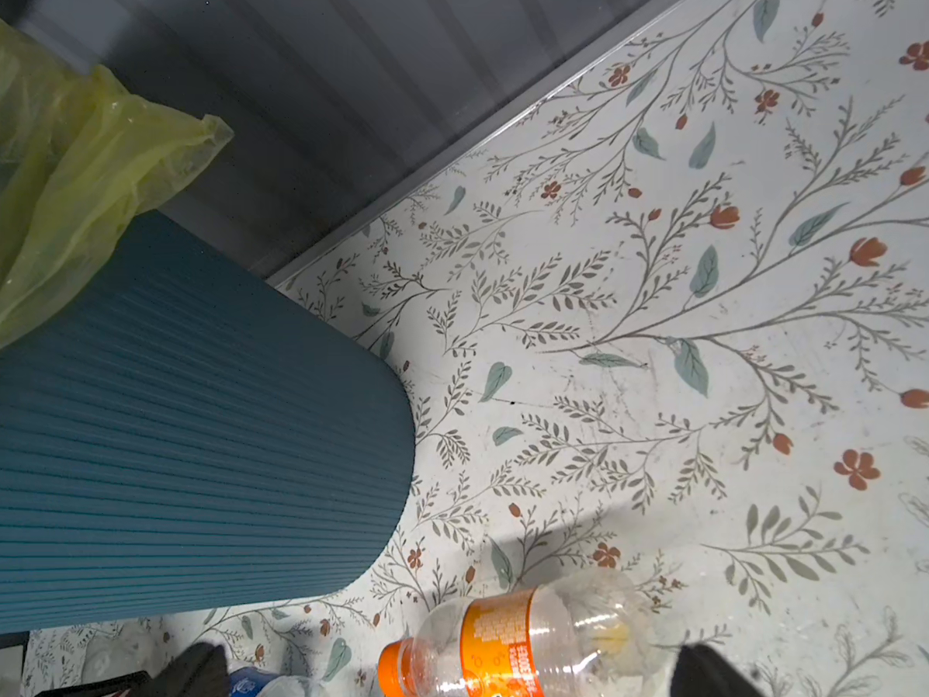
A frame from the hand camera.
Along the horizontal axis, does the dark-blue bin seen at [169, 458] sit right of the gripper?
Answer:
No
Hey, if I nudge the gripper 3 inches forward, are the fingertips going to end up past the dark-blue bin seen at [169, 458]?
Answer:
No
